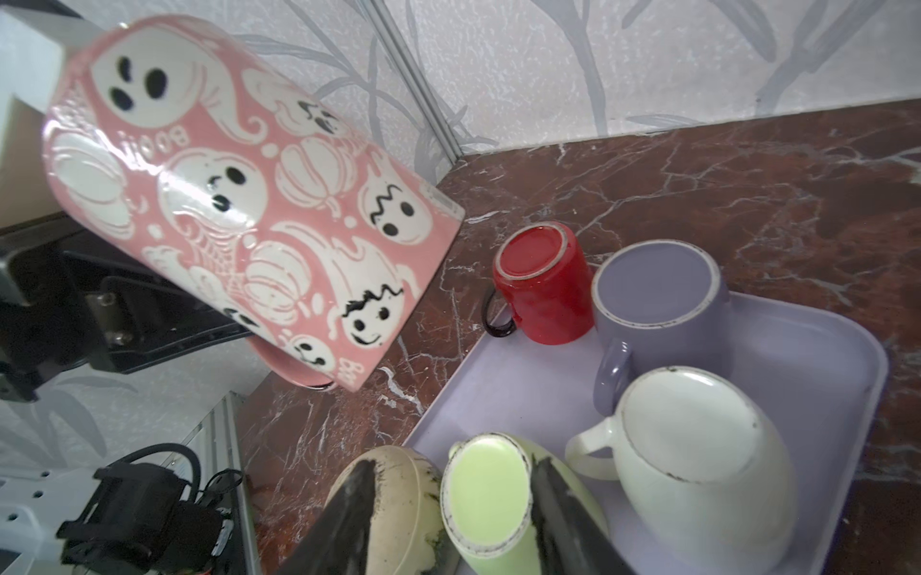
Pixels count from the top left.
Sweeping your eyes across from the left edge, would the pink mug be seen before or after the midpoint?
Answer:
before
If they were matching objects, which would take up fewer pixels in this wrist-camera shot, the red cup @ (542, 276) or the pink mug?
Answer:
the red cup
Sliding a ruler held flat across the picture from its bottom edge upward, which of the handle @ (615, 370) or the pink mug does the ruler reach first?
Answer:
the handle
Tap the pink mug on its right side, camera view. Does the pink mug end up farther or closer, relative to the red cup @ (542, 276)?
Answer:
farther
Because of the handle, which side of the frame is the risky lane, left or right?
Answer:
right
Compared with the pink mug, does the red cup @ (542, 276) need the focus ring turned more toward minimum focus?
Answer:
no
